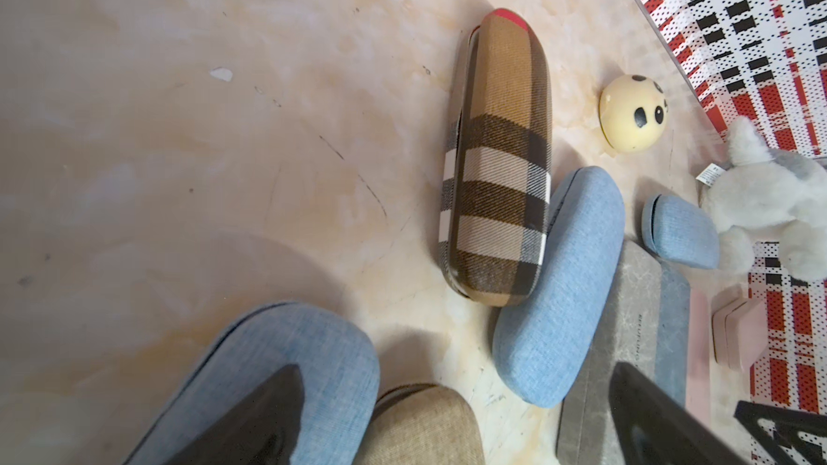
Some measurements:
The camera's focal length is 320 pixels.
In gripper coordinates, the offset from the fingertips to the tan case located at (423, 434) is 1 cm to the left, 5 cm down and 1 cm forward.
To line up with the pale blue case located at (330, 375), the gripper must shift left.
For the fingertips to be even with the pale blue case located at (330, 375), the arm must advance 1 cm.
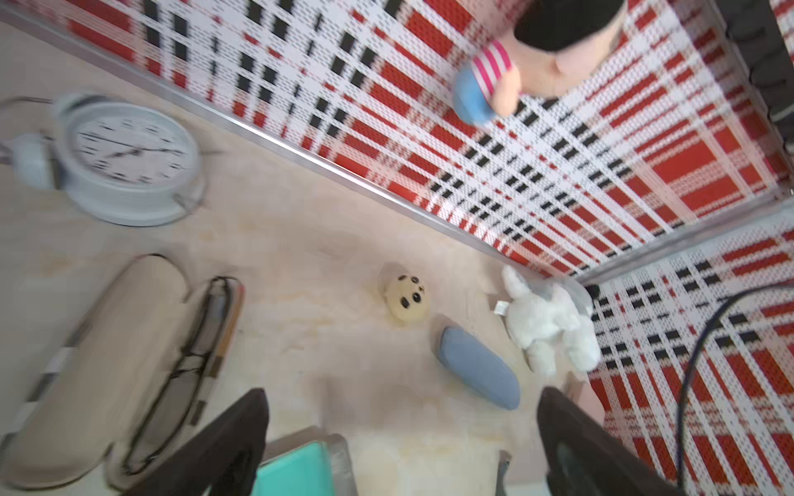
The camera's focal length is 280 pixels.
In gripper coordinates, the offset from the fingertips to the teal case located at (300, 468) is 9 cm to the left, 20 cm down and 8 cm forward.
